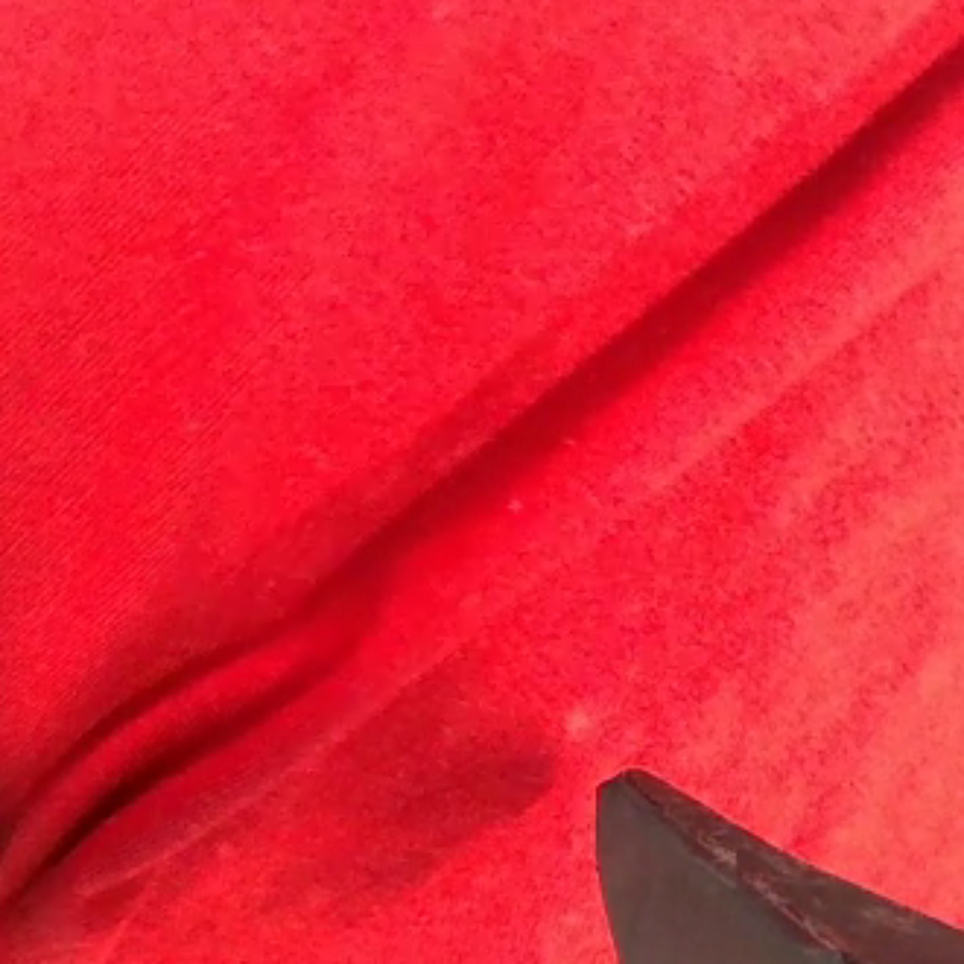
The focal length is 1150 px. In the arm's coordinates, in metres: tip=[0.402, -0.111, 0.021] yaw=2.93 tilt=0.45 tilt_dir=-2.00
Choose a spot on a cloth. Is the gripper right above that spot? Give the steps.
Cloth: pixel (299, 404)
Spot straight below the gripper: (278, 777)
Offset right in the image ≈ 0.004 m
Offset up in the image ≈ 0.048 m
Image right, in the arm's axes = (cos(yaw), sin(yaw)) = (cos(2.93), sin(2.93)) = (-0.978, 0.210)
Image up, in the arm's axes = (-sin(yaw), cos(yaw)) = (-0.210, -0.978)
Move = offset right × image right + offset up × image up = 0.004 × (-0.978, 0.210) + 0.048 × (-0.210, -0.978) = (-0.014, -0.046) m
Target = tip + move = (0.402, -0.111) + (-0.014, -0.046) = (0.388, -0.157) m
Length of the move = √((-0.014)² + (-0.046)²) = 0.048 m
Lined up (within 0.02 m)? 0.048 ≥ 0.02, so no
